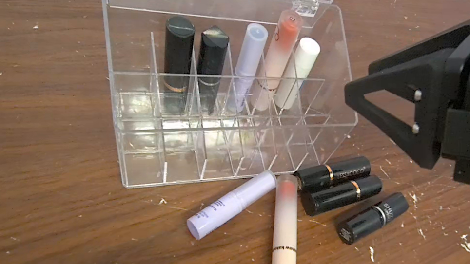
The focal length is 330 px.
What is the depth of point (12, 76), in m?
0.265
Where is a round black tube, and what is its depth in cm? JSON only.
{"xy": [178, 61], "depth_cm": 25.7}
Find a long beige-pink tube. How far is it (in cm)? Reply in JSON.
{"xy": [284, 237], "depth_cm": 25.8}
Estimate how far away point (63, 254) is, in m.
0.220
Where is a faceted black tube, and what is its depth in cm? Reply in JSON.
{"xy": [213, 66], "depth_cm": 26.1}
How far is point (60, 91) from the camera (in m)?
0.273
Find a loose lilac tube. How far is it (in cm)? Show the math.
Pixel: (231, 204)
Edges: (190, 231), (274, 176)
Size in pixels = √((274 - 190)² + (231 - 176)²) = 100 px
Real size ≈ 8.3 cm
Distance = focal length × real size / size in pixels = 330 × 8.3 / 100 = 27.4 cm
